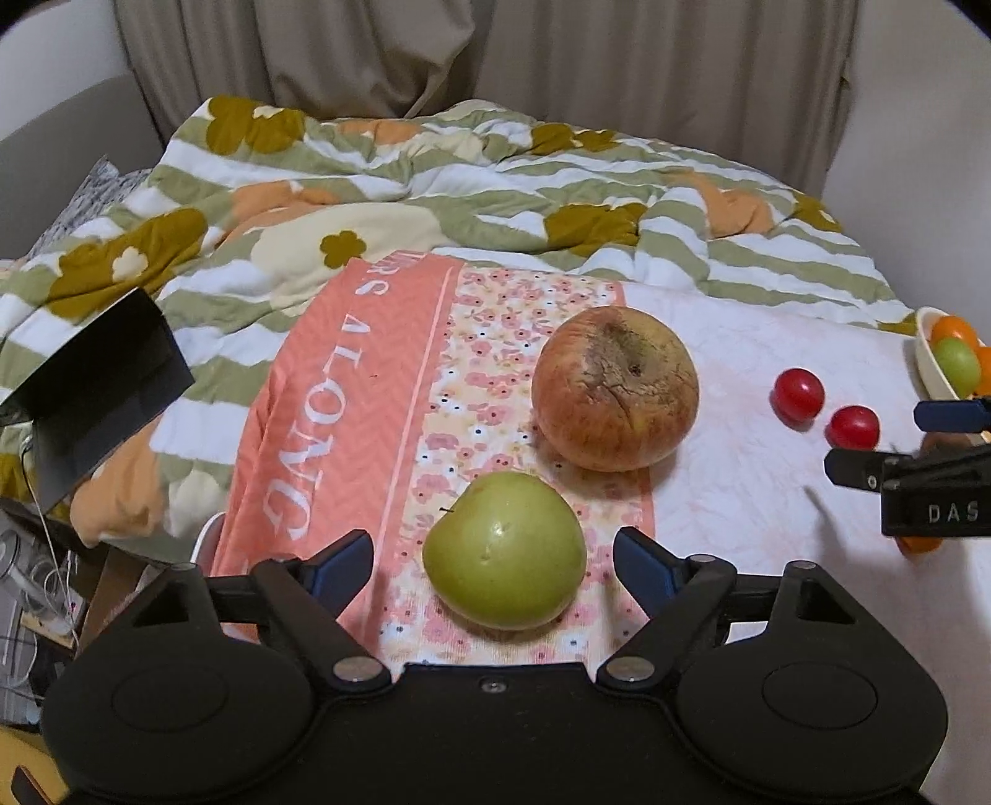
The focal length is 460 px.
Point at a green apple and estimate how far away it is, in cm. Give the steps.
Pixel: (503, 557)
Edge pixels: (458, 614), (561, 497)
Size in the image = √((561 - 458)² + (614 - 497)²) = 156 px
Physical size ≈ 5.1 cm
Distance = focal length × physical size / size in the image = 460 × 5.1 / 156 = 15.0 cm
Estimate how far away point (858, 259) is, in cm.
70.3
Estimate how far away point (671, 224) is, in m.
0.625
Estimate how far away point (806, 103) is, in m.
0.881
